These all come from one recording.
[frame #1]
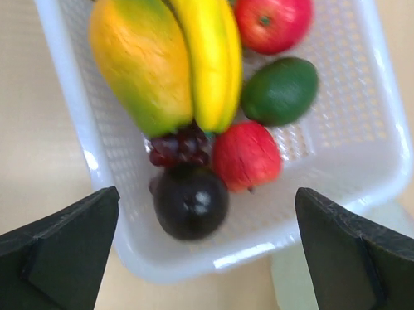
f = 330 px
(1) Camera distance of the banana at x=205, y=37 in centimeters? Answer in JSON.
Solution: {"answer_cm": 25.1}
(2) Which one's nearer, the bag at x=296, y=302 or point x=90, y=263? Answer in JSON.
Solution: {"answer": "point x=90, y=263"}
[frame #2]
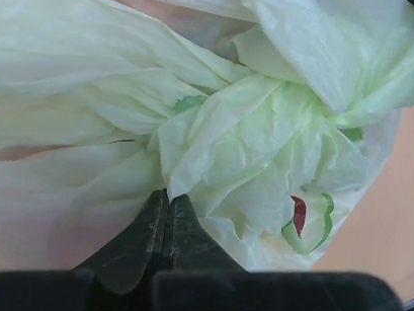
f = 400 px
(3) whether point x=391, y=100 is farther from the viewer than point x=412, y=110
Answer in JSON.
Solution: {"answer": false}
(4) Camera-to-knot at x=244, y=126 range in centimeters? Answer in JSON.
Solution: {"answer_cm": 14.7}
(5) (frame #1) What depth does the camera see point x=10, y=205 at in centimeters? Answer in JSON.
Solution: {"answer_cm": 31.9}
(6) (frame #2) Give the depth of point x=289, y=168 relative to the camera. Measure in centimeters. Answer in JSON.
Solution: {"answer_cm": 15.5}
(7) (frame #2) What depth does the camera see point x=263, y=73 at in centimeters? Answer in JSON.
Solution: {"answer_cm": 15.1}
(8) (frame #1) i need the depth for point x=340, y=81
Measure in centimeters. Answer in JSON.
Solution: {"answer_cm": 31.8}
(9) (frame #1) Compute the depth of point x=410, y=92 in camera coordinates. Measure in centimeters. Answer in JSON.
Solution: {"answer_cm": 40.9}
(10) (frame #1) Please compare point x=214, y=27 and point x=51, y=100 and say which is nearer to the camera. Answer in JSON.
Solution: {"answer": "point x=214, y=27"}
